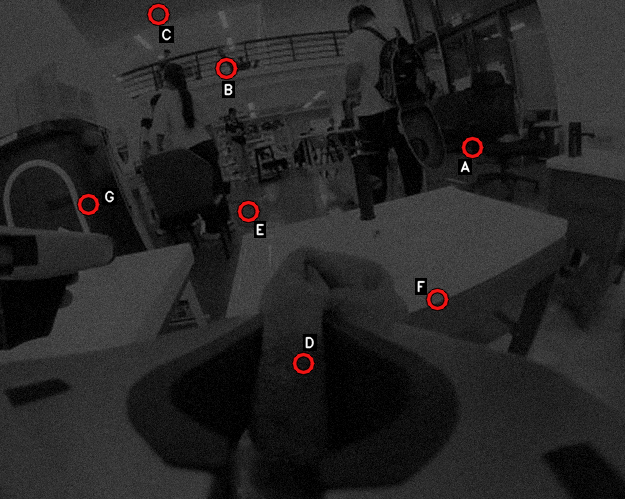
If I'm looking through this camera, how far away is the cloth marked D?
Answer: around 0.10 m
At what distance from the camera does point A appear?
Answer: around 1.78 m
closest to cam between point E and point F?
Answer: point F
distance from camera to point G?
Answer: around 0.67 m
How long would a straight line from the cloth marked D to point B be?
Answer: around 5.97 m
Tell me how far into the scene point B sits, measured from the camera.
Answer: around 4.05 m
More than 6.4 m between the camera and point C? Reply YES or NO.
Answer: NO
